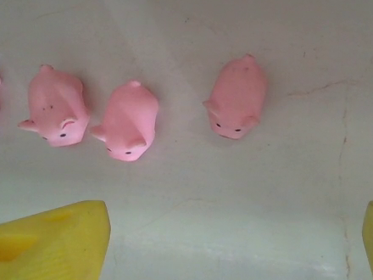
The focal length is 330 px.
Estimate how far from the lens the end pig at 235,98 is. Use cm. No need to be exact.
18
